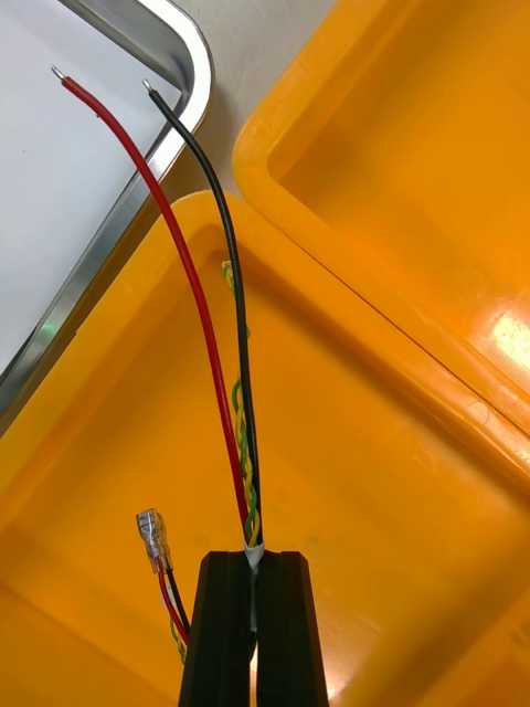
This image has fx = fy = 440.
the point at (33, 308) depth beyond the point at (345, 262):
6.7 cm
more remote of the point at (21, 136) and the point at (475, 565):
the point at (475, 565)
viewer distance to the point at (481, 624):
29.6 cm
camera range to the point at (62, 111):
24.6 cm
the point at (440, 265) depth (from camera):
25.9 cm
